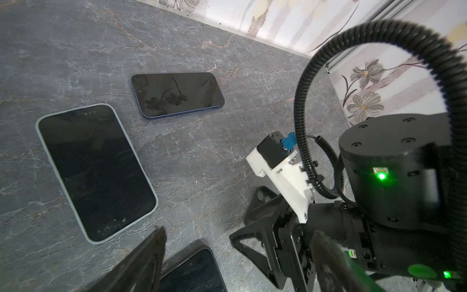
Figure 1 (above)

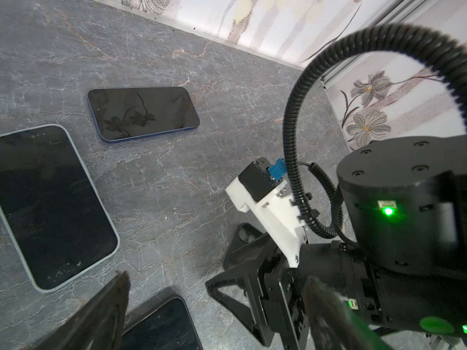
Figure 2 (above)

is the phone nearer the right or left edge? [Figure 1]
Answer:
left
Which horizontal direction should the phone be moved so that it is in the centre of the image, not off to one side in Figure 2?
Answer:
right
